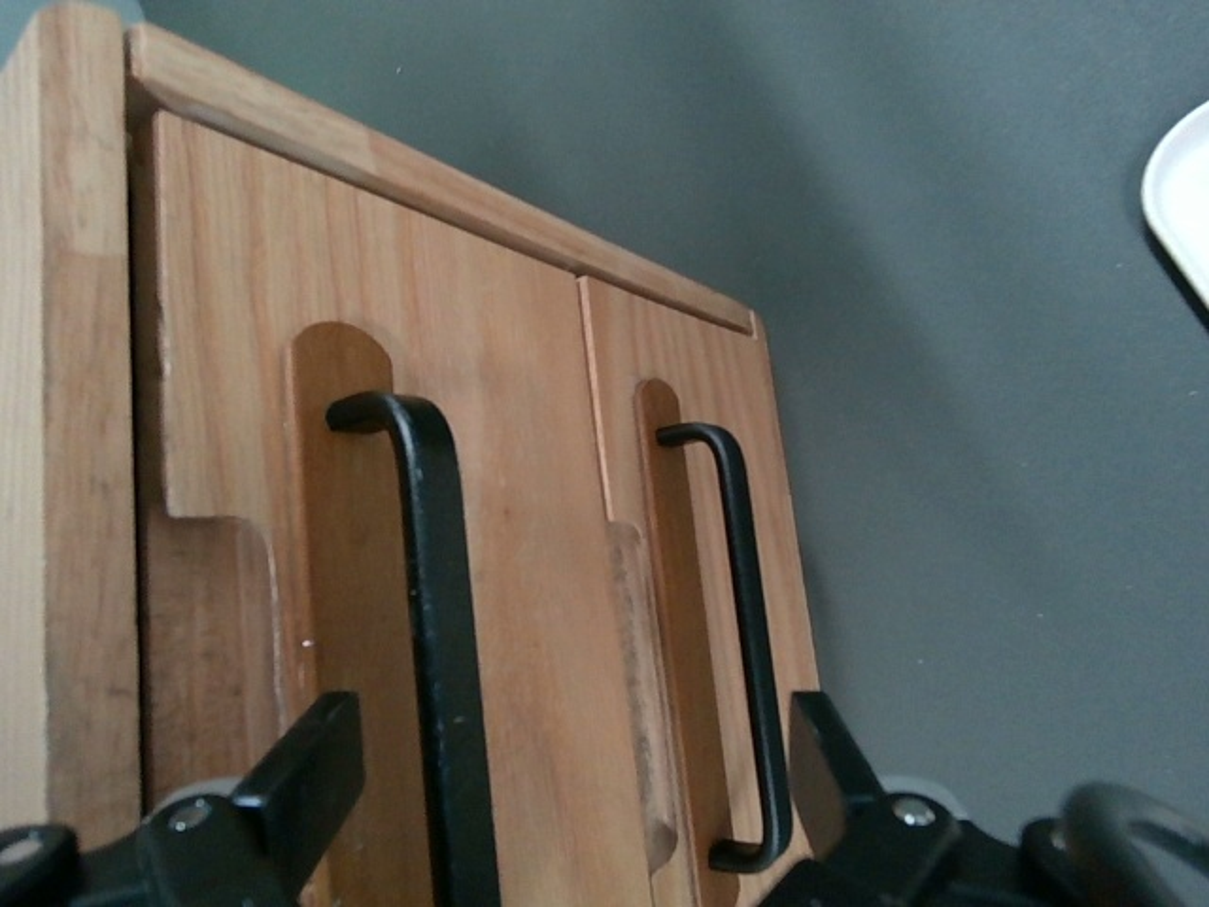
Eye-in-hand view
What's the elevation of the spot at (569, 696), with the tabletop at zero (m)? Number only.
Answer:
0.200
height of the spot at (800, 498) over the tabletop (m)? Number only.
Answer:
0.000
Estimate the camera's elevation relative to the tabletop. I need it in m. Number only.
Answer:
0.377
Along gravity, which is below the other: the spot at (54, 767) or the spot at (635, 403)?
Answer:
spot at (635, 403)
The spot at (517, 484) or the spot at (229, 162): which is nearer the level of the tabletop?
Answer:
spot at (517, 484)
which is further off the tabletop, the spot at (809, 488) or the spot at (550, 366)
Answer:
spot at (550, 366)
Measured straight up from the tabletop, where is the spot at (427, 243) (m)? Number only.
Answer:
0.238
